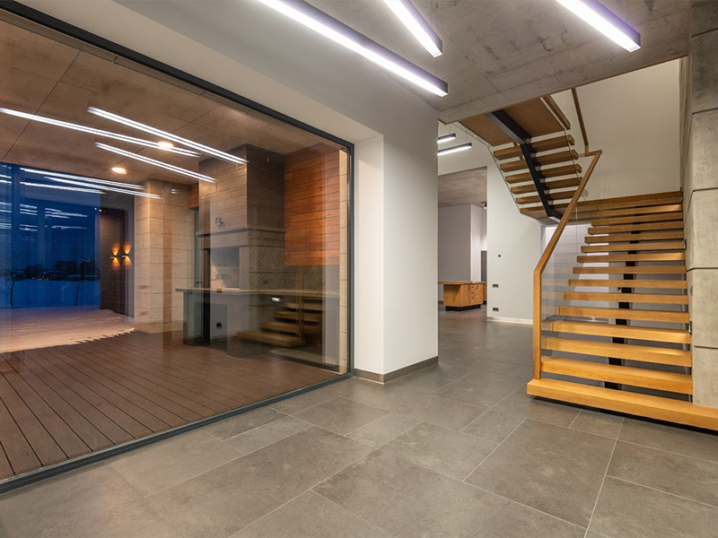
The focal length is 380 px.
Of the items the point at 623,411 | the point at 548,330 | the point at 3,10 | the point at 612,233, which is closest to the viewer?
the point at 3,10

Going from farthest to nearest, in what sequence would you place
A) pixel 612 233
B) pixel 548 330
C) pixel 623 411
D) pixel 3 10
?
pixel 612 233
pixel 548 330
pixel 623 411
pixel 3 10

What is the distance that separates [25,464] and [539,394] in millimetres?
3790

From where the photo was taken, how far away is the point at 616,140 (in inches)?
311

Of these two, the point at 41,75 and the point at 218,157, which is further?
the point at 218,157

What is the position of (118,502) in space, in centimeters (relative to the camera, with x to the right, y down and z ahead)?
(-123, 120, 199)

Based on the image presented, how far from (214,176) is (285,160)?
2.87 feet

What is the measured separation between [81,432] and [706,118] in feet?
16.5

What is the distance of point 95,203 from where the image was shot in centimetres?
248

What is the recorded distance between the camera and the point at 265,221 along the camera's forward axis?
366cm

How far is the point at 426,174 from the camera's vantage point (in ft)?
15.8

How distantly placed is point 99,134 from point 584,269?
216 inches

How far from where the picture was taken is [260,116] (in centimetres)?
346

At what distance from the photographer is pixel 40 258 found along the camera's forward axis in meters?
2.24

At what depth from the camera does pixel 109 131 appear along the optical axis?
2.52 m

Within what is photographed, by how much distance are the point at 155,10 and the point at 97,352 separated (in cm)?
220

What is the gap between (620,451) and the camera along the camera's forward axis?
2563 mm

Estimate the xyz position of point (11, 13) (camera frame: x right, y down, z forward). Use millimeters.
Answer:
(-1885, -1385, 2106)

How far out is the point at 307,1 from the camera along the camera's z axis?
322 cm

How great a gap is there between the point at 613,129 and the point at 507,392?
699 centimetres

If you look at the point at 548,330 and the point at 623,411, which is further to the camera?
the point at 548,330

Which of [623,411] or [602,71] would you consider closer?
[623,411]

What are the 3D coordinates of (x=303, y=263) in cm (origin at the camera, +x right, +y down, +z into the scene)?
(-58, -6, 405)
